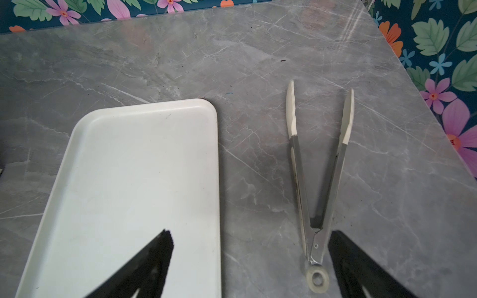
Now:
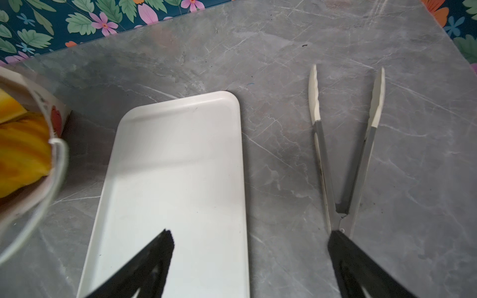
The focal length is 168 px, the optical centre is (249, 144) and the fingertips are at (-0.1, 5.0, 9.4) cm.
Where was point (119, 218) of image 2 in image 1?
[67, 240]
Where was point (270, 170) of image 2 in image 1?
[247, 184]
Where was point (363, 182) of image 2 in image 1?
[335, 196]
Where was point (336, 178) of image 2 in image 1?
[311, 192]
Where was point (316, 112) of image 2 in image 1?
[293, 127]
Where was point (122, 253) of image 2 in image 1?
[68, 283]
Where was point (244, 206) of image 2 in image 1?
[218, 222]
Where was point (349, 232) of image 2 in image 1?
[323, 246]
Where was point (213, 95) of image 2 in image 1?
[189, 102]
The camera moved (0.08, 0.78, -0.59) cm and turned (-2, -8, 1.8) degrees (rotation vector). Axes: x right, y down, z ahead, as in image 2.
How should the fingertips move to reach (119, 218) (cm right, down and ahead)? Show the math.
Match in image 1: (67, 240)
Lens distortion: small
Corrected for the turn = (67, 240) rotated by (2, 8, -1.8) degrees = (117, 226)
Disparity in y = 226 − 218 = 8 px, too small to triangulate
Depth ≈ 24.7 cm
Right of the camera ≈ -19.3 cm
Down from the camera ≈ 10.4 cm
From the fingertips = (right, down, depth) − fingertips = (-19.3, 10.4, 24.7) − (-0.1, 5.0, 9.4) = (-19.2, 5.4, 15.3) cm
Would the fingertips close on that exact spot? no
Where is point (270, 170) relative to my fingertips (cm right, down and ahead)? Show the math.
Match in image 1: (247, 184)
Lens distortion: small
Corrected for the turn = (247, 184) rotated by (2, 8, -1.8) degrees = (272, 178)
Disparity in y = 178 − 170 = 8 px, too small to triangulate
Depth ≈ 23.4 cm
Right of the camera = (x − centre x) × depth ÷ focal length = (270 − 249) × 23.4 ÷ 168 = 2.9 cm
Down from the camera = (y − centre y) × depth ÷ focal length = (170 − 144) × 23.4 ÷ 168 = 3.6 cm
From the fingertips = (right, down, depth) − fingertips = (2.9, 3.6, 23.4) − (-0.1, 5.0, 9.4) = (3.0, -1.4, 14.0) cm
Would the fingertips close on that exact spot? no
